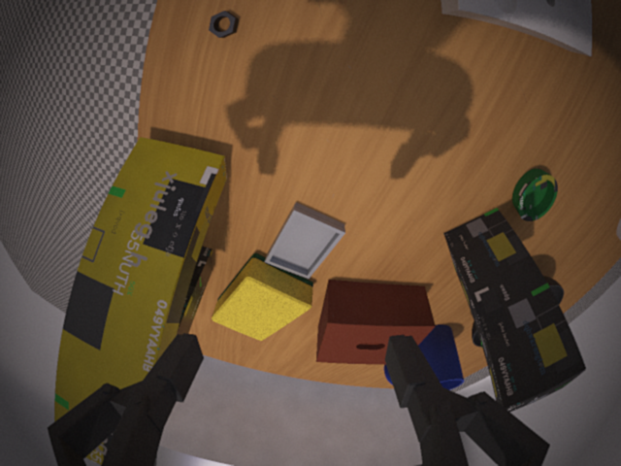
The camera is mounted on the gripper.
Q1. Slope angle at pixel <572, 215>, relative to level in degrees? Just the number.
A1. 0

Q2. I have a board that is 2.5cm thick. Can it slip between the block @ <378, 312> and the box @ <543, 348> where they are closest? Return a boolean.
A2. true

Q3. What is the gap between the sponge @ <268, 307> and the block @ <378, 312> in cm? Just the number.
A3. 1.5

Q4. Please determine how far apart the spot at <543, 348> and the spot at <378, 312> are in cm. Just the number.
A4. 15.7

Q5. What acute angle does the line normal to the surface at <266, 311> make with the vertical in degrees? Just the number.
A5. 0

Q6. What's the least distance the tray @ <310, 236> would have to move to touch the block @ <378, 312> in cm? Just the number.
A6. 2.4

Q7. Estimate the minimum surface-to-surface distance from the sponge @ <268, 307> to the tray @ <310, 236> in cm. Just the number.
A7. 0.5

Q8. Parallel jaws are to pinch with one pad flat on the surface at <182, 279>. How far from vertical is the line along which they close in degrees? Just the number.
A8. 90

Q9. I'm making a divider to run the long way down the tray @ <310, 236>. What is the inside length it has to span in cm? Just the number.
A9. 6.1

